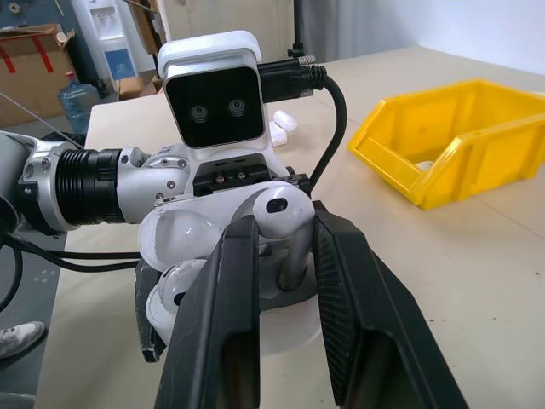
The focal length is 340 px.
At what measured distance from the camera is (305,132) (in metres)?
0.514

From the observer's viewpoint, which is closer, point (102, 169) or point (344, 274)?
point (344, 274)

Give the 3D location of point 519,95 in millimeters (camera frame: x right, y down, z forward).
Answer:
(296, -129, 392)

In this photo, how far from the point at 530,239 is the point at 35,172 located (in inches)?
15.70

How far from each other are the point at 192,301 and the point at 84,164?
0.649 ft

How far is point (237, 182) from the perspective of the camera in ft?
0.489

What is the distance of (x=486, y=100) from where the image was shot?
0.421 m

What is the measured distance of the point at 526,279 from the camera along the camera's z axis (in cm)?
26.2

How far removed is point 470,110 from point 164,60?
422 millimetres

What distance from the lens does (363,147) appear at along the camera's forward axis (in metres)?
0.380

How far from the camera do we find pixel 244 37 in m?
0.144

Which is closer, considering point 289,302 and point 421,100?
point 289,302

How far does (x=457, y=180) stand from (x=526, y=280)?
0.103 metres

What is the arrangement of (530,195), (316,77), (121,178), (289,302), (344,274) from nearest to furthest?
(344,274)
(289,302)
(316,77)
(121,178)
(530,195)

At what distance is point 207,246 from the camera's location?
0.119m

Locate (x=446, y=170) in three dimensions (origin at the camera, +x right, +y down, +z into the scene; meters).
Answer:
(0.161, -0.030, 0.302)

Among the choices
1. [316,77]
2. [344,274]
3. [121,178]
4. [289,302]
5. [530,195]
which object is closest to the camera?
[344,274]

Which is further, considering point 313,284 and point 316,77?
point 316,77

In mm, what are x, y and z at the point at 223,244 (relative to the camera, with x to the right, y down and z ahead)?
(-10, 9, 76)

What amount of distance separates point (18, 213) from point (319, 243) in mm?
222

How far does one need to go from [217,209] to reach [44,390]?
0.217 meters

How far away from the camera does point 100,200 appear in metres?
0.223

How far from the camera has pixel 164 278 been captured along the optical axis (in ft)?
0.355
